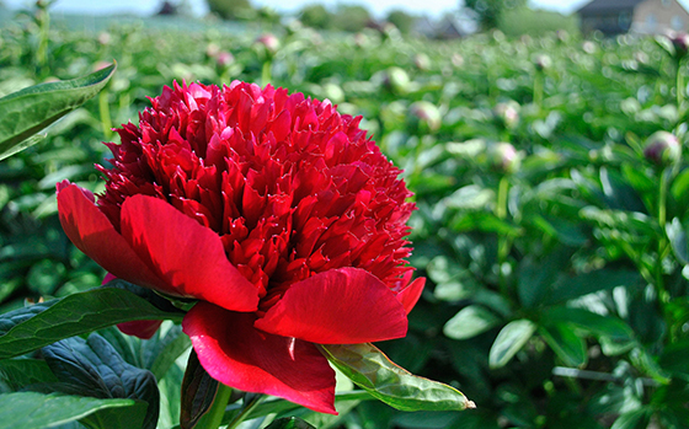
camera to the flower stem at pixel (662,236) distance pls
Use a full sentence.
The flower stem at pixel (662,236) appears at a camera distance of 75.0 cm.
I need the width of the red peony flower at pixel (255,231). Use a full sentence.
The real width of the red peony flower at pixel (255,231) is roughly 13.3 cm.
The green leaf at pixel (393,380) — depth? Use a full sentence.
The camera sees the green leaf at pixel (393,380) at a depth of 28.3 cm.
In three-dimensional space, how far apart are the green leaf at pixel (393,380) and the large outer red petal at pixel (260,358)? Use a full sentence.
Measured point to point, the green leaf at pixel (393,380) and the large outer red petal at pixel (260,358) are 5.1 cm apart.
